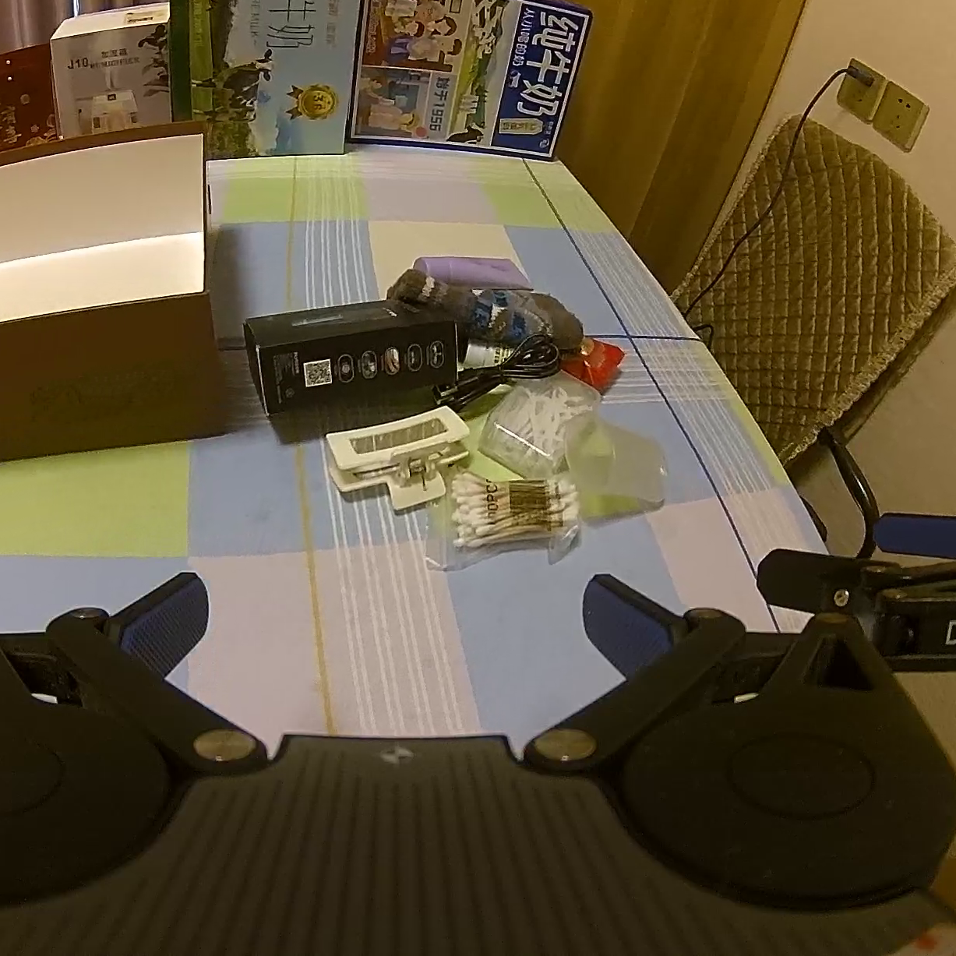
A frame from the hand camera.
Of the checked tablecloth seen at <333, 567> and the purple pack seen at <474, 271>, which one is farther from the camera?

Comparing the checked tablecloth seen at <333, 567> and the purple pack seen at <474, 271>, the more distant object is the purple pack.

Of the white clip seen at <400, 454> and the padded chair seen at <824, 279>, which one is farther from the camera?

Comparing the white clip seen at <400, 454> and the padded chair seen at <824, 279>, the more distant object is the padded chair.

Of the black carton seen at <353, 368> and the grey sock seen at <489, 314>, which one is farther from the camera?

Comparing the black carton seen at <353, 368> and the grey sock seen at <489, 314>, the more distant object is the grey sock.

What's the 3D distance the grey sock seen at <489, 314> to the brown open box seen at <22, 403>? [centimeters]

The brown open box seen at <22, 403> lies at a distance from the grey sock seen at <489, 314> of about 31.5 cm.

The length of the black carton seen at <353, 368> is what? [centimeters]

Tip to tip, the black carton seen at <353, 368> measures about 13.1 cm.

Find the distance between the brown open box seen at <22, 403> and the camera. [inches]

The range from the camera to the brown open box seen at <22, 403> is 11.5 in.

